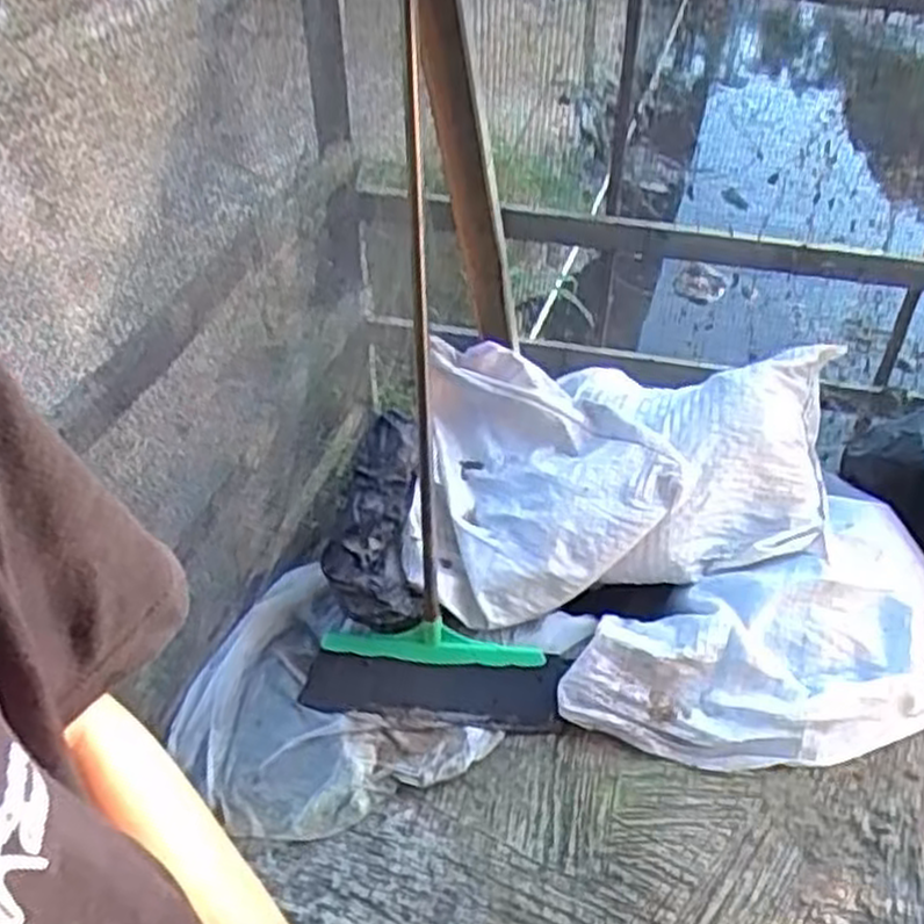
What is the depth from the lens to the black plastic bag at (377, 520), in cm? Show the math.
Opposite edges: (378, 413), (385, 632)
True span across the line of sight ≈ 34.9 cm
Span in the image = √((385 - 378)² + (632 - 413)²) = 219 px
Focal length ≈ 910 px
Depth = focal length × true span / span in the image = 910 × 34.9 / 219 = 145.0 cm
